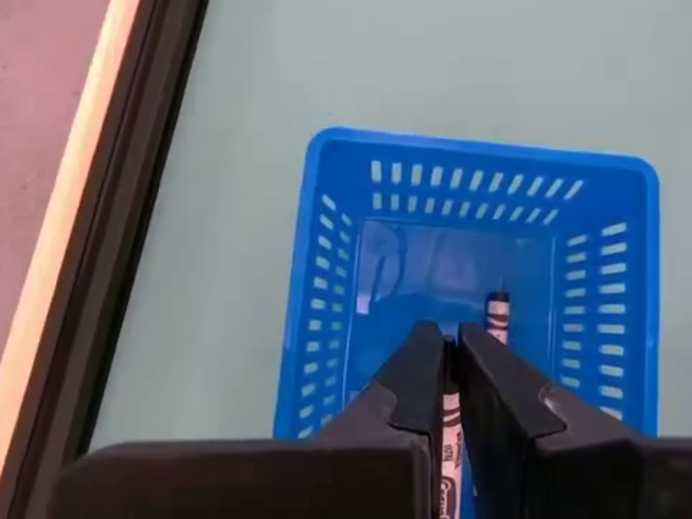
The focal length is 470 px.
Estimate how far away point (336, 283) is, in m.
0.184
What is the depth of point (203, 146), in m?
0.206
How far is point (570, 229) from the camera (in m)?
0.196
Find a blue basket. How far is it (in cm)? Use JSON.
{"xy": [326, 289], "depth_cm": 17.2}
